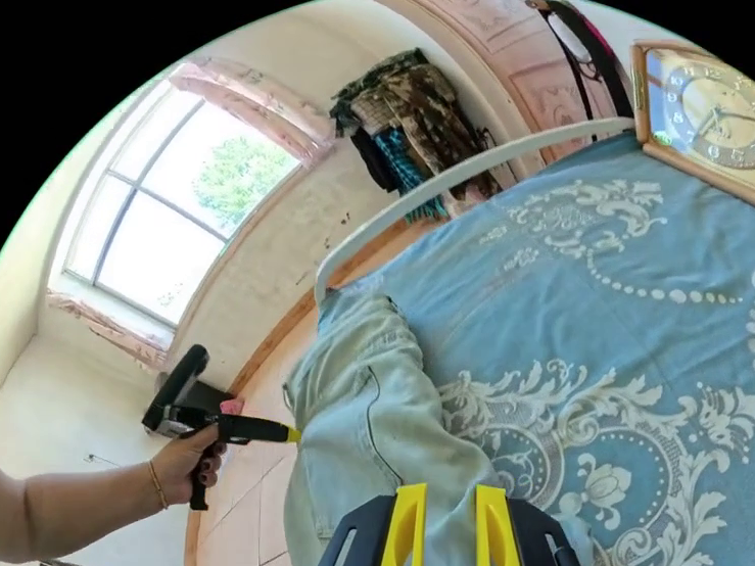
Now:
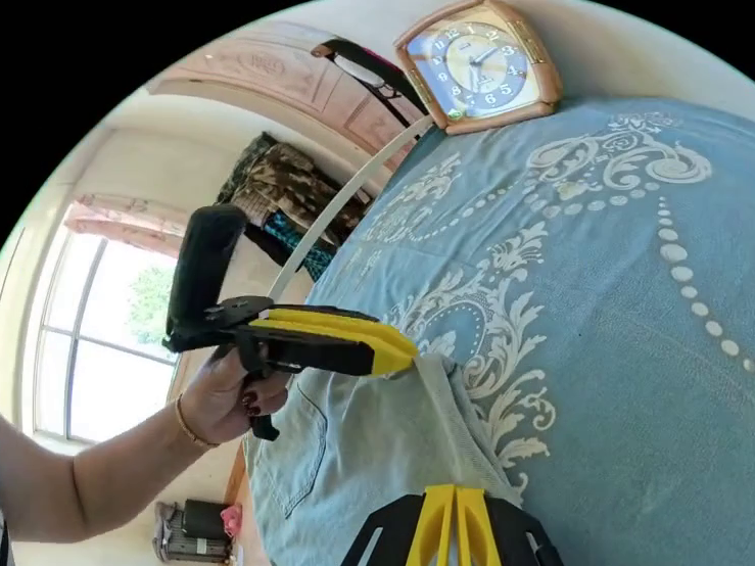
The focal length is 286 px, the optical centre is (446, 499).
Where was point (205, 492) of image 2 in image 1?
[212, 379]
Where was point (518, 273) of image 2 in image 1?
[720, 456]
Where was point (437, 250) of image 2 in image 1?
[632, 324]
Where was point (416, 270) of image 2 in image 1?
[595, 328]
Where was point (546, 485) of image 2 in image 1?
out of view
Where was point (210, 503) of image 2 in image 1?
[214, 391]
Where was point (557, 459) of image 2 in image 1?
out of view
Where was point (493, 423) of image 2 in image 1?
out of view
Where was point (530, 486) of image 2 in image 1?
out of view
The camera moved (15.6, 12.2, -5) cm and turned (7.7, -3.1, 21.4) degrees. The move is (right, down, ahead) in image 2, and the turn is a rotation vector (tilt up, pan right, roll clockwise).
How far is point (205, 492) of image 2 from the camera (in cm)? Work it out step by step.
In image 1: (212, 379)
Lens distortion: too large to triangulate
Estimated depth ~ 340.9 cm
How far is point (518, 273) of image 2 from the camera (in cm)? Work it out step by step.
In image 1: (720, 456)
Lens distortion: too large to triangulate
Estimated depth ~ 23.0 cm
